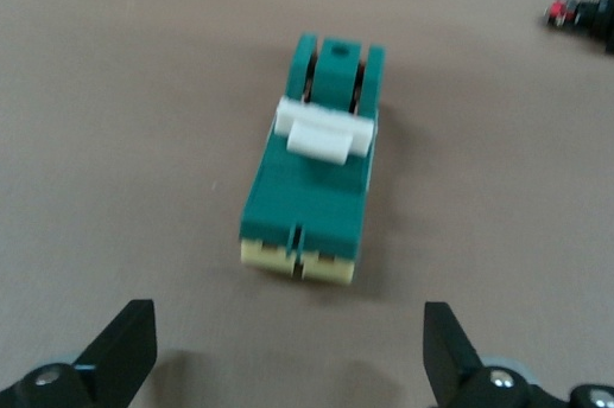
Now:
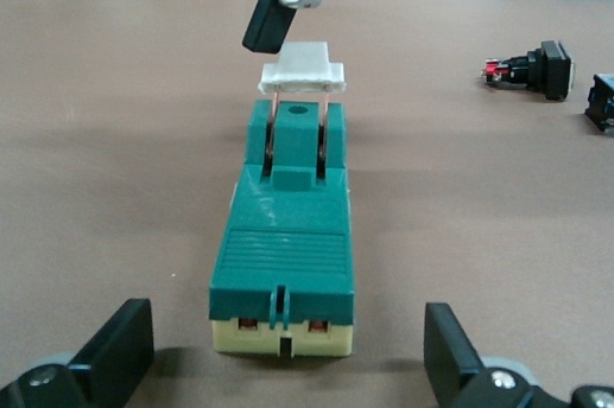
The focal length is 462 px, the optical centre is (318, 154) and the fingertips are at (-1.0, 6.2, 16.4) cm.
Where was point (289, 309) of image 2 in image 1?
[303, 243]
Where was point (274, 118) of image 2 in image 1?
[317, 56]
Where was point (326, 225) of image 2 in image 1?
[347, 172]
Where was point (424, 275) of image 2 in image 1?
[429, 222]
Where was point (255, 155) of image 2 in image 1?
[295, 92]
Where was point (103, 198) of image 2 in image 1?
[158, 98]
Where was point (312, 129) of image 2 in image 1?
[350, 76]
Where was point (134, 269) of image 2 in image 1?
[181, 176]
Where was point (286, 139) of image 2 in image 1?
[325, 82]
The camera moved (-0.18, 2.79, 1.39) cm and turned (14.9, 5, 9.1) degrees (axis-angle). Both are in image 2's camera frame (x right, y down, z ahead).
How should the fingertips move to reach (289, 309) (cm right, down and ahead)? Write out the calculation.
Match in image 1: (303, 243)
Lens distortion: small
Corrected for the turn = (303, 243) rotated by (-14.9, -5, -9.1) degrees = (285, 383)
Disparity in y = 383 − 309 = 74 px
Pixels from centre = 383 − 154 = 229 px
Depth = (focal length × move down − pixels from centre × move ahead) ÷ disparity = (462 × 2.79 − 229 × 1.39) ÷ 74 = (1288.98 − 318.31) ÷ 74 = 970.67 ÷ 74 = 13.1 cm
Right of the camera = (x − centre x) × depth ÷ focal length = (289 − 318) × 13.1 ÷ 462 = -0.8 cm
Down from the camera = (y − centre y) × depth ÷ focal length = (309 − 154) × 13.1 ÷ 462 = 4.4 cm
Offset = (right, down, depth) − fingertips = (-0.8, 4.4, 13.1) − (-1.0, 6.2, 16.4) = (0.2, -1.8, -3.3) cm
Between the fingers? no
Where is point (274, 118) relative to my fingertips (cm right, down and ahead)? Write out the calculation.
Match in image 1: (317, 56)
Lens distortion: small
Corrected for the turn = (317, 56) rotated by (-14.9, -5, -9.1) degrees = (271, 182)
Disparity in y = 182 − 118 = 64 px
Pixels from centre = 182 − 154 = 28 px
Depth = (focal length × move down − pixels from centre × move ahead) ÷ disparity = (462 × 2.79 − 28 × 1.39) ÷ 64 = (1288.98 − 38.92) ÷ 64 = 1250.06 ÷ 64 = 19.5 cm
Right of the camera = (x − centre x) × depth ÷ focal length = (274 − 318) × 19.5 ÷ 462 = -1.9 cm
Down from the camera = (y − centre y) × depth ÷ focal length = (118 − 154) × 19.5 ÷ 462 = -1.5 cm
Offset = (right, down, depth) − fingertips = (-1.9, -1.5, 19.5) − (-1.0, 6.2, 16.4) = (-0.9, -7.7, 3.1) cm
Between the fingers? no
